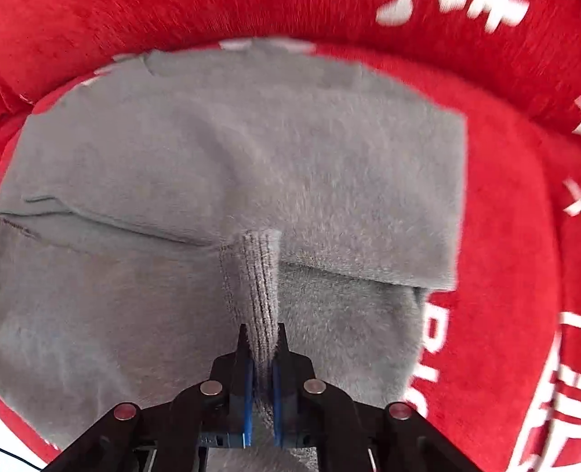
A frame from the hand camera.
- The surface at (376,387) is how far from the camera? (in m)
- about 0.132 m
- Estimate the distance between the camera and the surface at (139,429). (in m)
- about 0.056 m
- What's the z-distance of the surface at (172,294) from the camera? (in m)
- about 0.152 m
- At what distance from the camera does the surface at (187,377) appear? (in m)
- about 0.131 m
- Would the surface at (120,338) be farther from the viewpoint than the surface at (170,429)? Reply YES or NO.
- YES
- how far away is the surface at (115,58) from the camera in this shot
(in m)
- about 0.262 m
- Distance between the surface at (120,338) and the surface at (115,58) please
(in m)
- about 0.351 m
